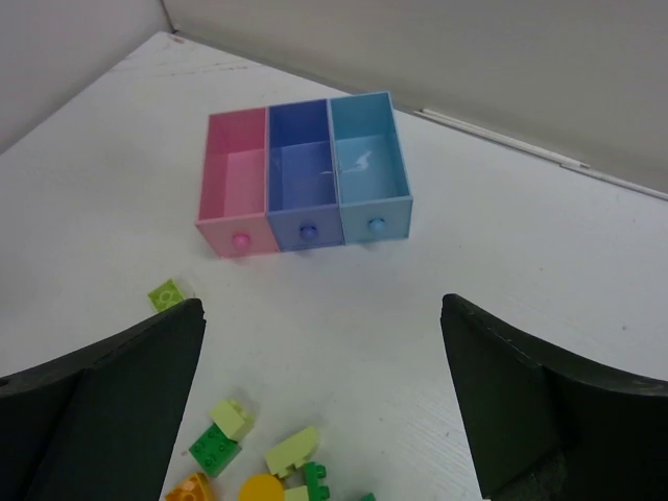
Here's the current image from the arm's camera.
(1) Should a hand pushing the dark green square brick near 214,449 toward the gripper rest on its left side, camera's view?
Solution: Yes
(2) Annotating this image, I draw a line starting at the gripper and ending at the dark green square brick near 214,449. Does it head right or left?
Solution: Left
